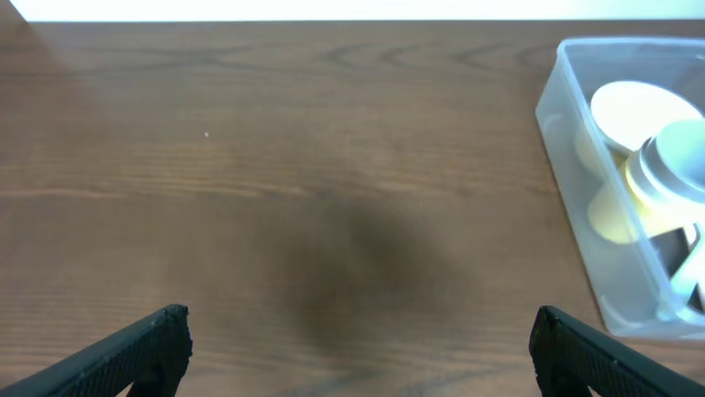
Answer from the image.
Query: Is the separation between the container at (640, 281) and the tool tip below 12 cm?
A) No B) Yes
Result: A
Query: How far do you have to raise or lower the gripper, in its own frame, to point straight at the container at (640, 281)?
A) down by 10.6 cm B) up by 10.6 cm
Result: A
